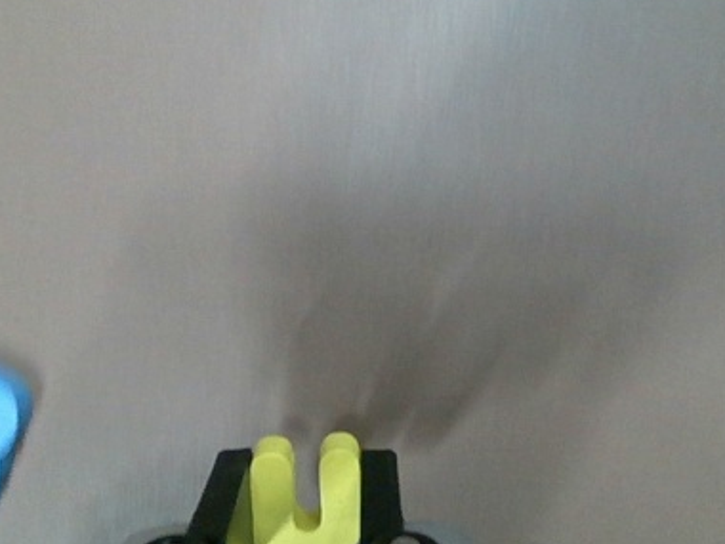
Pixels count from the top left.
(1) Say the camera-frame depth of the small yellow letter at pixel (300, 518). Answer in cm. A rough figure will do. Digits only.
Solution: 15
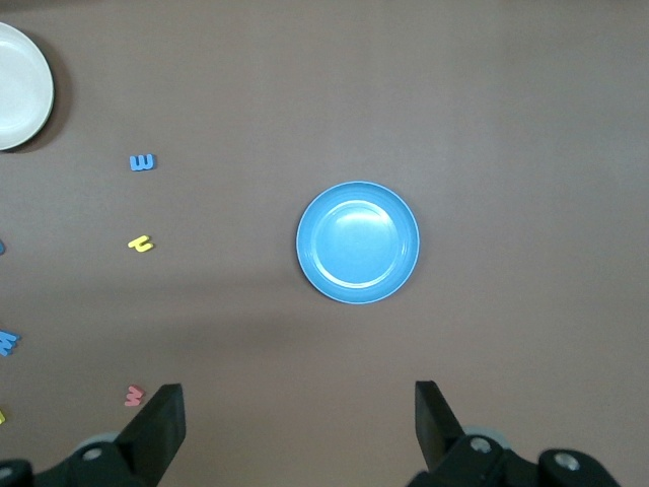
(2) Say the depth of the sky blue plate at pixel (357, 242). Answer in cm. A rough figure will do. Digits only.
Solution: 65
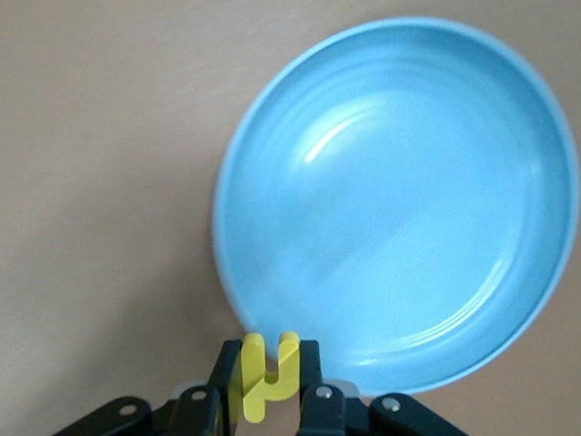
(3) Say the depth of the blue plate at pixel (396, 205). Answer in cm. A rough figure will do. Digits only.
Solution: 22
